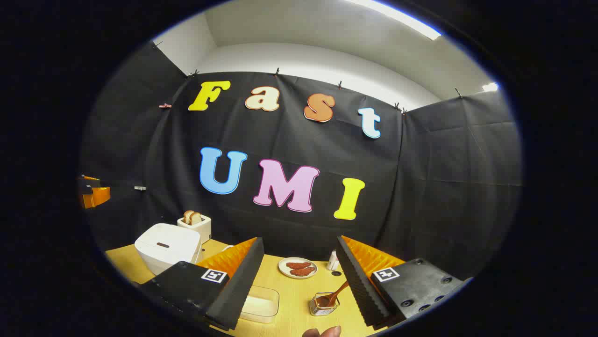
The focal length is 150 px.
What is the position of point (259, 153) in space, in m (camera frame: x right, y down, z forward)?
(-0.250, -0.127, 0.893)

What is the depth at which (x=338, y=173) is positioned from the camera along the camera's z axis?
0.93m

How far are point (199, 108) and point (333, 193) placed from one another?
3.806ft

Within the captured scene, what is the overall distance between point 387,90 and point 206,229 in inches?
75.94

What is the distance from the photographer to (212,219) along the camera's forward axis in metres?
0.83

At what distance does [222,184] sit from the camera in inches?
33.54

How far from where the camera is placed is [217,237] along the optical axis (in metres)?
0.82

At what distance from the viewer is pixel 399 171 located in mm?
965

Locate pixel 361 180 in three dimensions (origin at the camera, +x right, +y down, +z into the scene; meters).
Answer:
(0.409, 0.067, 0.940)

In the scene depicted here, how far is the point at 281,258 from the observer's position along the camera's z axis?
0.73m

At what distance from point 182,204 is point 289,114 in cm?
101.6

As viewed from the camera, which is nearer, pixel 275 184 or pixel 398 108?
pixel 275 184

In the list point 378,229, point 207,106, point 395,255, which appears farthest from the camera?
point 378,229

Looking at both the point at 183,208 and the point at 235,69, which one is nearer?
the point at 183,208

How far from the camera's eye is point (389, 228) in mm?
876

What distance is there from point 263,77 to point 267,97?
0.769 ft

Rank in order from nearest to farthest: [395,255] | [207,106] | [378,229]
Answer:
[395,255] < [207,106] < [378,229]

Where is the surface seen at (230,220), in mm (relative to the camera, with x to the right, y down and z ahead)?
(-451, 356, 845)

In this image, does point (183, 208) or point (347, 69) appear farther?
point (347, 69)

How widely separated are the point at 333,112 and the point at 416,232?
42.70 inches

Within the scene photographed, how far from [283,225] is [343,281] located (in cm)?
52.8

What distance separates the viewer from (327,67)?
1017 millimetres

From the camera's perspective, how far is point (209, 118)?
2.762 ft
